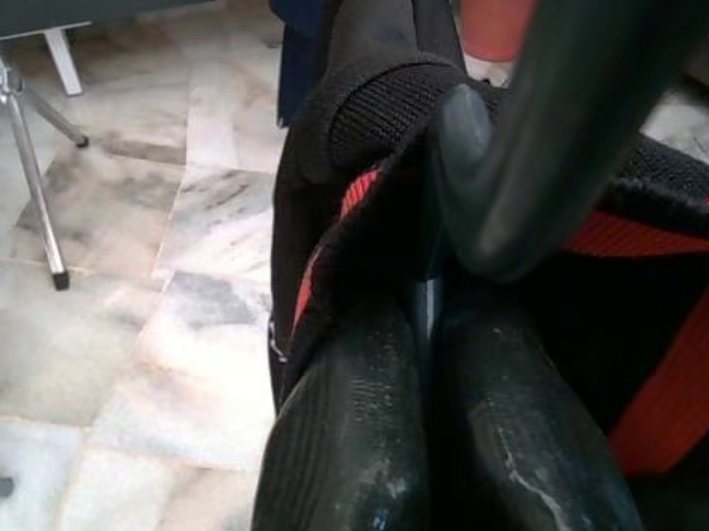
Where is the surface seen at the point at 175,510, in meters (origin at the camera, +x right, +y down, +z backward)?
(-0.246, 0.338, -0.847)

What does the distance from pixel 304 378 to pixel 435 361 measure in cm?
1.6

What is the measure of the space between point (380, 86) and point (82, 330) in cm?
106.2

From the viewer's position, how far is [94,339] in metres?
1.02

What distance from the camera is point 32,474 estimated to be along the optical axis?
877 mm

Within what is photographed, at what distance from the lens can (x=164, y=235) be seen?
1.19 m

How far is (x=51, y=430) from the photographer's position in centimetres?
92.0

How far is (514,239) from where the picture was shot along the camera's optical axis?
0.06m

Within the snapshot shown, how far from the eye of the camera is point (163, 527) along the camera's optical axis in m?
0.83

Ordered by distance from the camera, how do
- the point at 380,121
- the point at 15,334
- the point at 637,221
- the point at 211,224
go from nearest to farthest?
1. the point at 637,221
2. the point at 380,121
3. the point at 15,334
4. the point at 211,224

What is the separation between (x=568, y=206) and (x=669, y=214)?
1.4 centimetres

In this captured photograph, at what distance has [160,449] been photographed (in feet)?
2.96

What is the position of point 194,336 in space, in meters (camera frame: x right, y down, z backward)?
(-0.267, 0.119, -1.029)

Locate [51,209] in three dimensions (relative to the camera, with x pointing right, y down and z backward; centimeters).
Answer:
(-61.3, -11.3, -124.3)

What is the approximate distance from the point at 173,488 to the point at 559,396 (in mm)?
904

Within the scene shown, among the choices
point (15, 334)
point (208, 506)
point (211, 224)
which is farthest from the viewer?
point (211, 224)

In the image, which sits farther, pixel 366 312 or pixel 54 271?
pixel 54 271

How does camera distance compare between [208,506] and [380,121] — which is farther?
[208,506]

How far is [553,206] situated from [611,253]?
0.64 inches

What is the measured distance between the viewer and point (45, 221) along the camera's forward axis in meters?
1.07

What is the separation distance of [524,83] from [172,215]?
123.7 cm

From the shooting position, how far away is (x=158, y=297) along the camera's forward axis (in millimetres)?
1087
